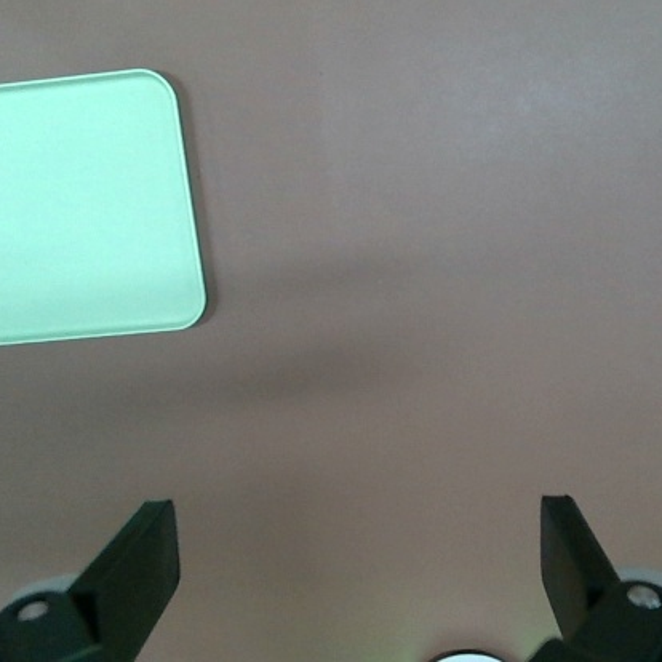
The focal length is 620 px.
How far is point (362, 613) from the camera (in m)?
0.71
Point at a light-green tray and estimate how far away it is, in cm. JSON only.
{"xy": [39, 213], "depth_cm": 64.1}
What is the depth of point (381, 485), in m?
0.68
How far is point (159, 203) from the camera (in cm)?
63.6
